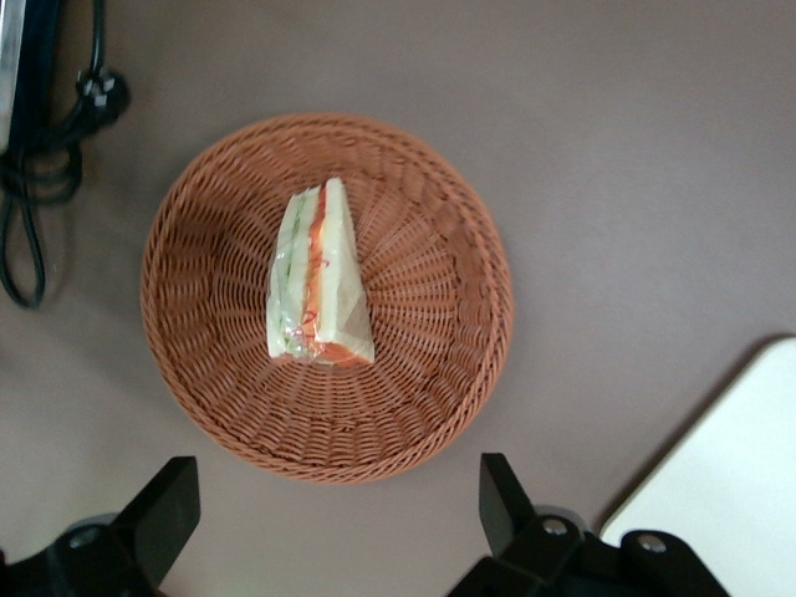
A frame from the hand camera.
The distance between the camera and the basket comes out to 42.2 centimetres.
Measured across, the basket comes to 29.3 centimetres.
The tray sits 42.3 centimetres from the camera.
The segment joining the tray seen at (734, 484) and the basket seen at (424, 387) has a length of 28.7 centimetres.
